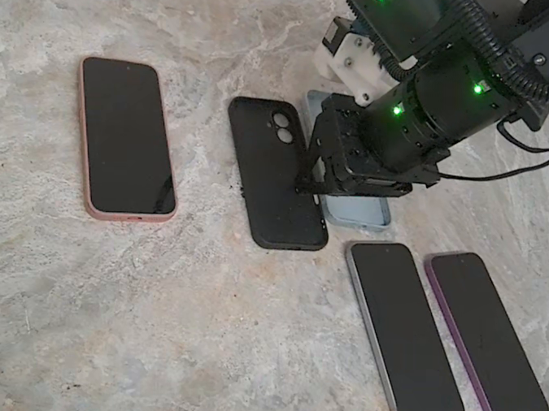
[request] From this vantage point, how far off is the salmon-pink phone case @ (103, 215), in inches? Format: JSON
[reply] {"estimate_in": 16.5}
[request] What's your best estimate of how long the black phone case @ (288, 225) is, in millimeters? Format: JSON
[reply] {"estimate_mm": 148}
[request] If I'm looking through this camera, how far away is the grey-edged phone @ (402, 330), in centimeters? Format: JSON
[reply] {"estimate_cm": 46.7}
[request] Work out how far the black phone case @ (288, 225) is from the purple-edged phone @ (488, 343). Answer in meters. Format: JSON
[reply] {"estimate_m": 0.212}
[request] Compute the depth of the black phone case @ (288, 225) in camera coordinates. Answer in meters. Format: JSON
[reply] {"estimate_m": 0.479}
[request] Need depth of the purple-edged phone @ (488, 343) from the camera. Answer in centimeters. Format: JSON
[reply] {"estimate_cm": 49.4}
